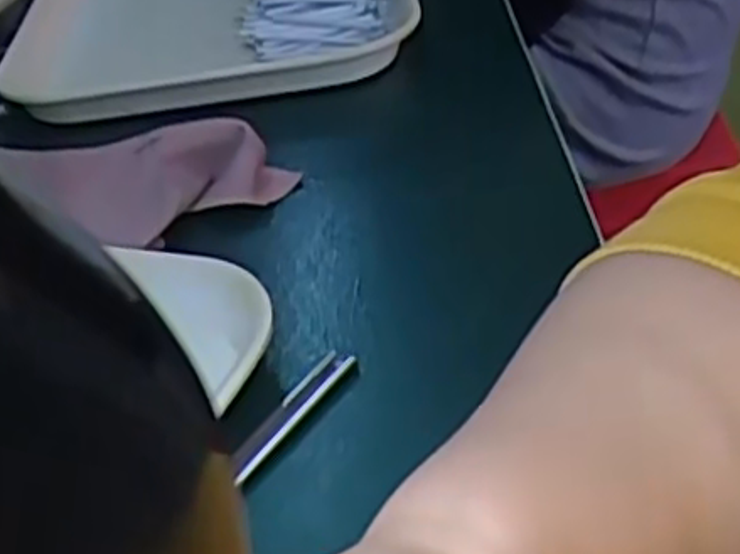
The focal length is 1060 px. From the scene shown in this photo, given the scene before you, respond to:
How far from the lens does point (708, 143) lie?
1.101 m

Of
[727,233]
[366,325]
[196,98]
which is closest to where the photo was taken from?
[727,233]

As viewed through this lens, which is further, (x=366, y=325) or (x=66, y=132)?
(x=66, y=132)

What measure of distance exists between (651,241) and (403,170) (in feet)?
1.206

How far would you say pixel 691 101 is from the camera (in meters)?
1.051

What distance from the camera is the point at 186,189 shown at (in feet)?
1.505

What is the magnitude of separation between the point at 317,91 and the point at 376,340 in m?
0.213

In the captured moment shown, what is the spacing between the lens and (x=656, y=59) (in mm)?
992

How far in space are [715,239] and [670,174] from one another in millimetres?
850

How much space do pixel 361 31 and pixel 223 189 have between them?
16.9cm

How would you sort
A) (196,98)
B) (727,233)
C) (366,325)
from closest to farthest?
(727,233) < (366,325) < (196,98)

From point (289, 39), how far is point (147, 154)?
15.3 centimetres

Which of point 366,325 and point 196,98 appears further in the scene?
point 196,98

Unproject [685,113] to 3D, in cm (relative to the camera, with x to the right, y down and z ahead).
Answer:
(29.2, -15.0, 104.9)

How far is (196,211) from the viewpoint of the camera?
1.506 ft

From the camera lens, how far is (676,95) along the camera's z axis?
3.383 ft

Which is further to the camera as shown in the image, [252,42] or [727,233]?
[252,42]

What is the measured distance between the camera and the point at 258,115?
0.570 meters

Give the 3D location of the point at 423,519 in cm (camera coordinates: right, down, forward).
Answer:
(1.0, 4.5, 19.4)

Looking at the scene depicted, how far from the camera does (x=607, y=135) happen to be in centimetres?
103.5

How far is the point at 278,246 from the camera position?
1.430 ft

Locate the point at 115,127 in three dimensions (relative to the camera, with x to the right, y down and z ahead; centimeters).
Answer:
(-13.6, -7.9, 56.2)

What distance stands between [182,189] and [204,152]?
0.020 meters
